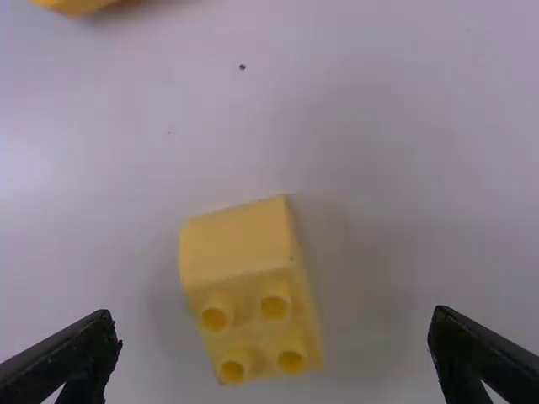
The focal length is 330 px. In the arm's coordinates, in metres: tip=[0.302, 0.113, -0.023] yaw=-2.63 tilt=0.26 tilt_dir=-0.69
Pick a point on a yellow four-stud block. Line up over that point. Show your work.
Yellow four-stud block: pixel (240, 243)
Spot straight below the gripper: (272, 326)
Offset right in the image ≈ -0.008 m
Offset up in the image ≈ 0.026 m
Image right, in the arm's axes = (cos(yaw), sin(yaw)) = (cos(-2.63), sin(-2.63)) = (-0.872, -0.490)
Image up, in the arm's axes = (-sin(yaw), cos(yaw)) = (0.490, -0.872)
Move = offset right × image right + offset up × image up = -0.008 × (-0.872, -0.490) + 0.026 × (0.490, -0.872) = (0.020, -0.019) m
New position = tip + move = (0.302, 0.113) + (0.020, -0.019) = (0.322, 0.094) m
Distance to move = √(0.020² + (-0.019)²) = 0.028 m
Lined up before moving (within 0.02 m)? 0.028 ≥ 0.02, so no
